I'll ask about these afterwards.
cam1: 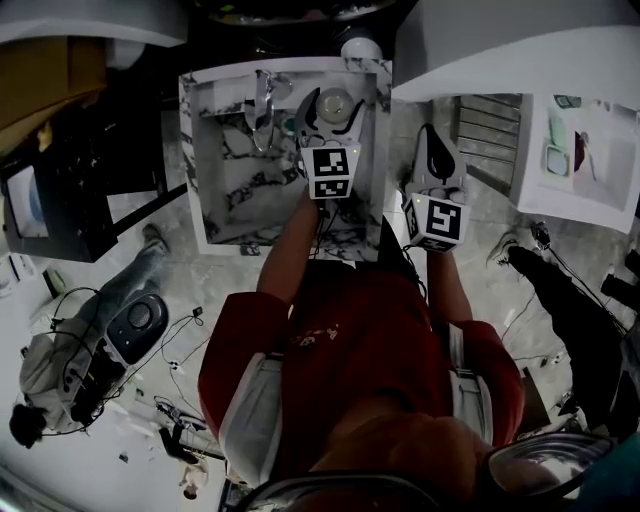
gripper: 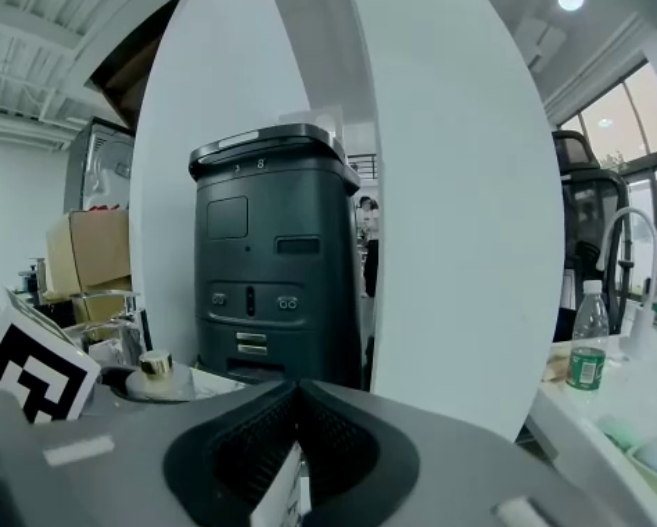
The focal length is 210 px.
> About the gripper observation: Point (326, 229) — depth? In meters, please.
0.573 m
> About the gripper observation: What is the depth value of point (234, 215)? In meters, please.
0.579 m
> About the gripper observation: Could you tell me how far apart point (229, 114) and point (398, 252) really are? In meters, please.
1.354 m
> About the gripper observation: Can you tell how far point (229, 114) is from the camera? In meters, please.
1.020 m
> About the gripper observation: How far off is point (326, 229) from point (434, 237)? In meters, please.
0.397 m
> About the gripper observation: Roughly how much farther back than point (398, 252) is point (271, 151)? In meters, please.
0.356 m
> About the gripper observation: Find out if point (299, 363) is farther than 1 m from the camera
no
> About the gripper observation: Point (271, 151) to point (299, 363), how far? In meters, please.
0.625 m
